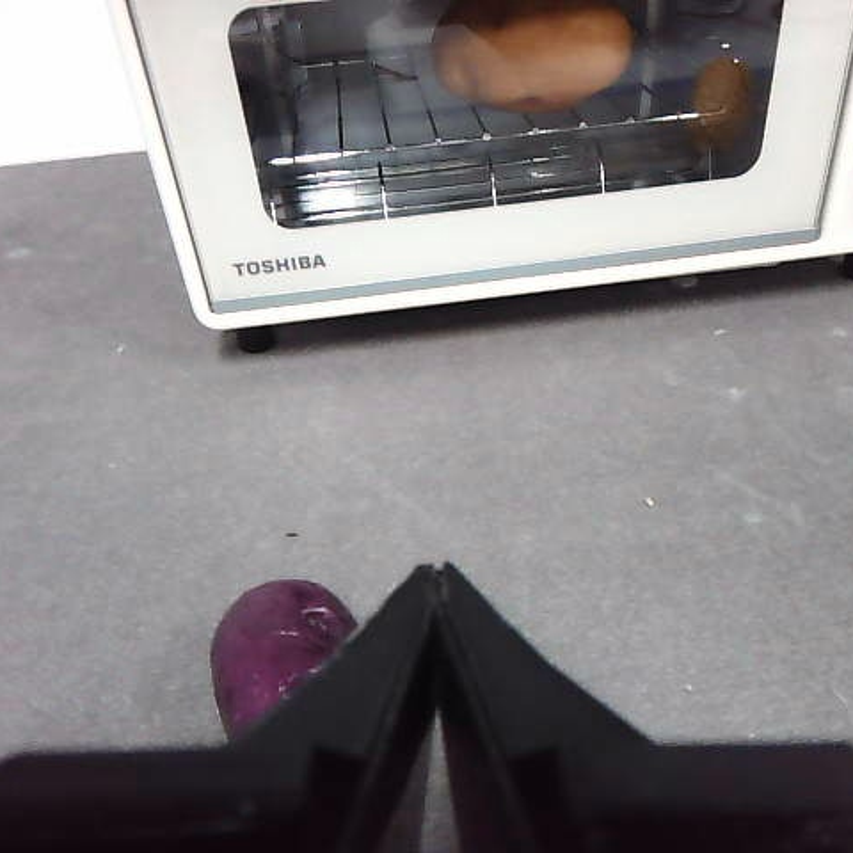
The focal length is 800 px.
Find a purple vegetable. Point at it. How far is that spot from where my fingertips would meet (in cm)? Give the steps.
Where the fingertips would meet: pixel (441, 621), depth: about 12.3 cm
Purple vegetable: pixel (276, 645), depth: about 21.0 cm
Ahead = object depth - fingertip depth = 21.0 - 12.3 = 8.7 cm
Right of the fingertips: about -4.2 cm
Down from the fingertips: about 2.7 cm
Straight-line distance = sqrt(ahead^2 + right^2 + down^2) = sqrt(8.7^2 + (-4.2)^2 + 2.7^2) = 10.0 cm
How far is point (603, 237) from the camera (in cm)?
37.7
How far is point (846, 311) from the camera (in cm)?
39.8
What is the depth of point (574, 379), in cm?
37.2
